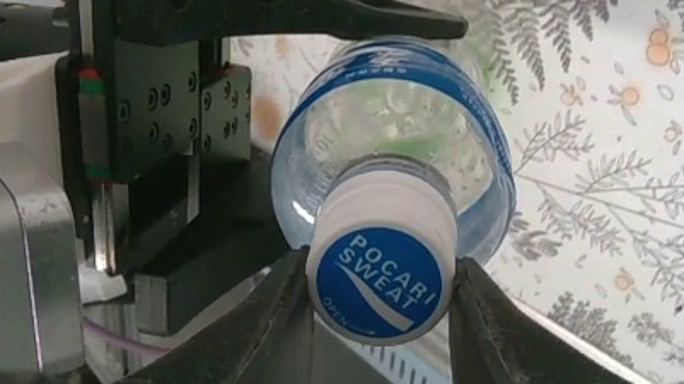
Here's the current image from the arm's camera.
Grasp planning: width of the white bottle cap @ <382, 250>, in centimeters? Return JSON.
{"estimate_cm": 2.8}

